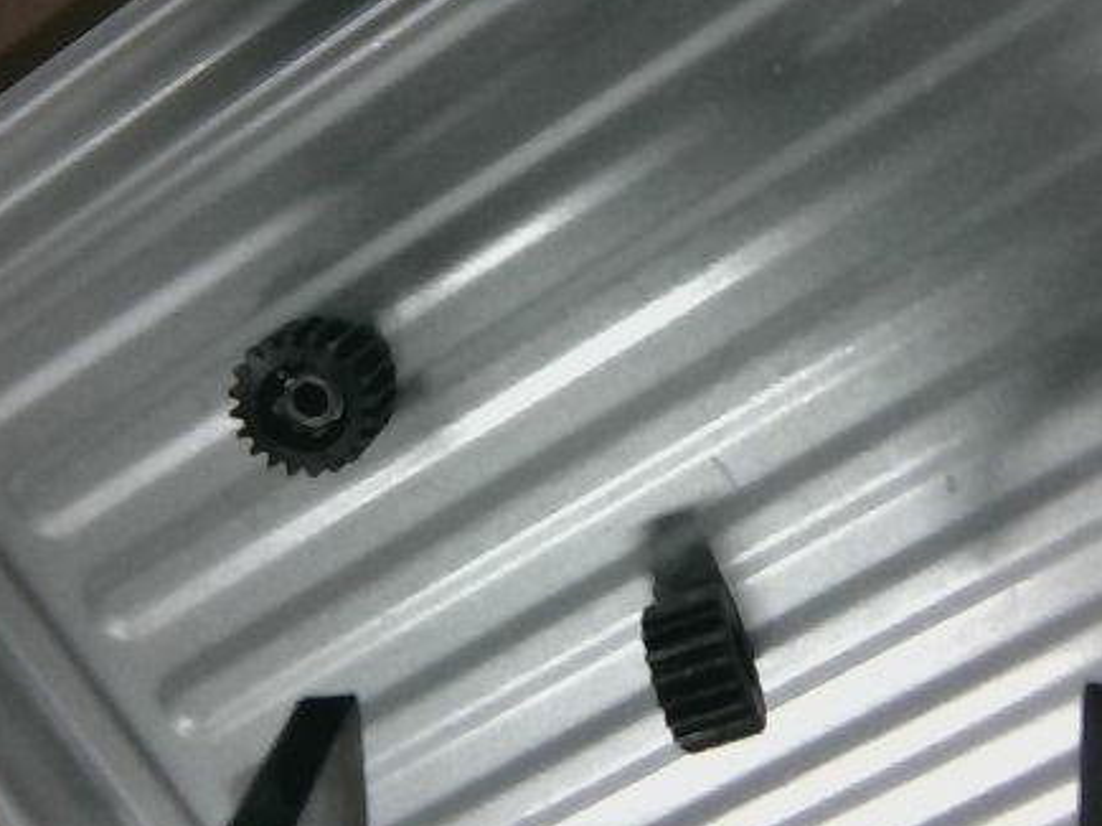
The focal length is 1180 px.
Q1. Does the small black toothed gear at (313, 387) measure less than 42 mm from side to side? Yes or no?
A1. Yes

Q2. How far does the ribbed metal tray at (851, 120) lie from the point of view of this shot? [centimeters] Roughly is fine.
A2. 16 cm.

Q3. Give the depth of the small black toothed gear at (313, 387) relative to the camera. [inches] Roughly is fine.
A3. Maybe 7 in.

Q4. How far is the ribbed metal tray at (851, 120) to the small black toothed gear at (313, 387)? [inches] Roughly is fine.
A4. About 3 in, straight-line.

